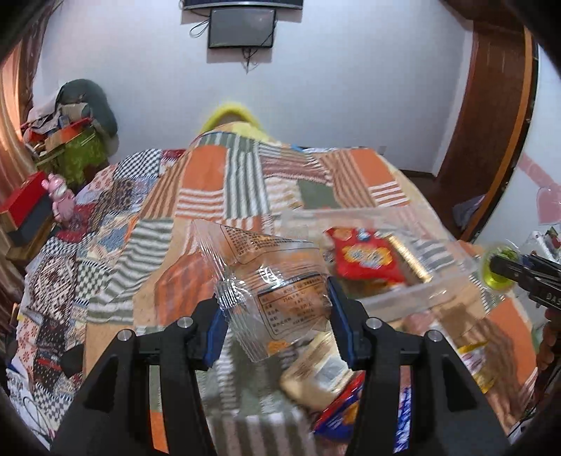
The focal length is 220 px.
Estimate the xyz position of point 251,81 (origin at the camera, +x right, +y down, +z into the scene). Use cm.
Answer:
(-19.1, -93.4, 115.3)

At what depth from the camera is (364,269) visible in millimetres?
227

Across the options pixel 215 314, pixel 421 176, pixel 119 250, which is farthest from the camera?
pixel 421 176

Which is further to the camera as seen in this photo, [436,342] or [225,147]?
[225,147]

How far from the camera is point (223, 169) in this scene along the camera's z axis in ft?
1.854

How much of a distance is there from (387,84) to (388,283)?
1719 millimetres

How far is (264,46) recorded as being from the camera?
95.8cm

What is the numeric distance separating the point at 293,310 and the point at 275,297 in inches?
0.41

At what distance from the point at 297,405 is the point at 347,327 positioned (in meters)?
0.167

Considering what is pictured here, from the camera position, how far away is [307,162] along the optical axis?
685 mm

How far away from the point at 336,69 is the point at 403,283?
150.4 centimetres

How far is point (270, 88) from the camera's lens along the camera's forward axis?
1.209 meters

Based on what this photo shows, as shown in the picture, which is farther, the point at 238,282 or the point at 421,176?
the point at 421,176

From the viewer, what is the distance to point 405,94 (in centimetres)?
132.7

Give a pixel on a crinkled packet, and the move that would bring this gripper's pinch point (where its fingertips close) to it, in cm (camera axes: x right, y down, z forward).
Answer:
(277, 298), offset (-0.2, -0.3, -3.6)

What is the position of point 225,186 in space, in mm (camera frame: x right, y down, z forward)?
(-142, -103, 534)

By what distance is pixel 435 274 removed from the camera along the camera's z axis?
283 millimetres

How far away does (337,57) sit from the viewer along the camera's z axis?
110.1cm
